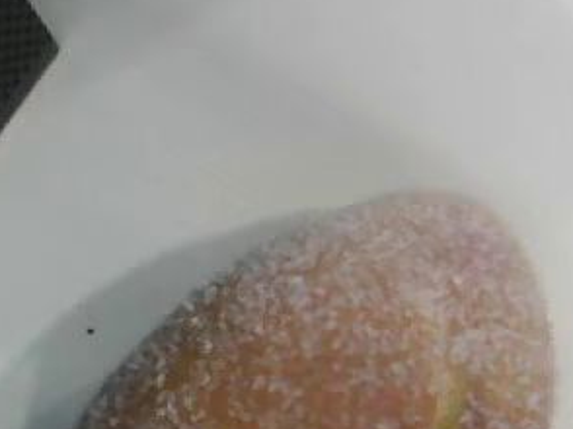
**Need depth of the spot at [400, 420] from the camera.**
11.0 cm

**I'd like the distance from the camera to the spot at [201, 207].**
17.3 cm

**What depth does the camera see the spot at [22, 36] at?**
17.0 cm

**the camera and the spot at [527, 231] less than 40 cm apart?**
yes

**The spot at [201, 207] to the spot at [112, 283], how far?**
2.1 cm

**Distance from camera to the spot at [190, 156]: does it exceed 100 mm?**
yes

